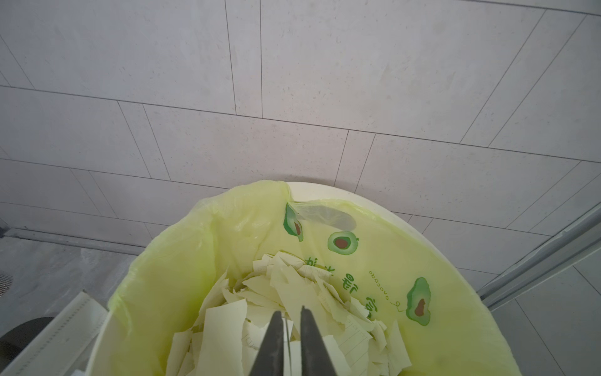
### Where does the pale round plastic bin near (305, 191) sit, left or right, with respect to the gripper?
right

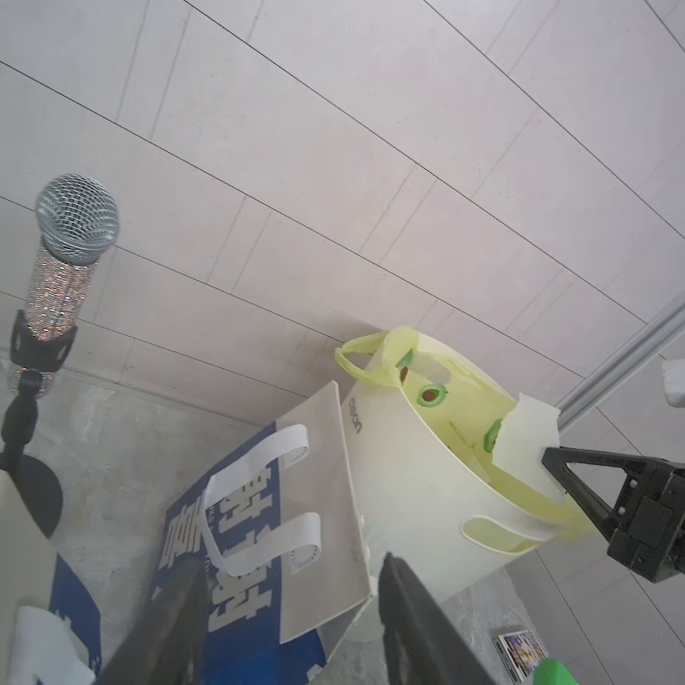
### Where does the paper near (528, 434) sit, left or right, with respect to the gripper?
right

